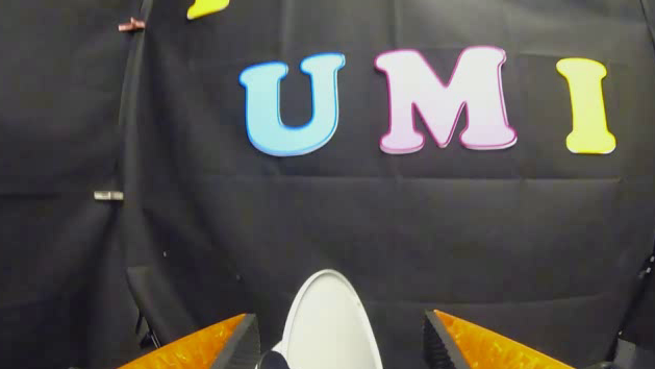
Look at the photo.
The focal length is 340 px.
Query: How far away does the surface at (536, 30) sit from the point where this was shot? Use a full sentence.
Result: The photo places the surface at (536, 30) at a depth of 0.757 meters.
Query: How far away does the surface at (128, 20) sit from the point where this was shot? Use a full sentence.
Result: The photo places the surface at (128, 20) at a depth of 1.105 meters.
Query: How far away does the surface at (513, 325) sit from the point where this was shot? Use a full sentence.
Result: The photo places the surface at (513, 325) at a depth of 0.747 meters.
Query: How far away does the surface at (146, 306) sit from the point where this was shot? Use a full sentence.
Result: The photo places the surface at (146, 306) at a depth of 0.984 meters.
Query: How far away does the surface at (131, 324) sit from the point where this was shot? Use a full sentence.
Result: The photo places the surface at (131, 324) at a depth of 0.986 meters.
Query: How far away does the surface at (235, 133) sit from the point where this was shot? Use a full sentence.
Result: The photo places the surface at (235, 133) at a depth of 0.977 meters.
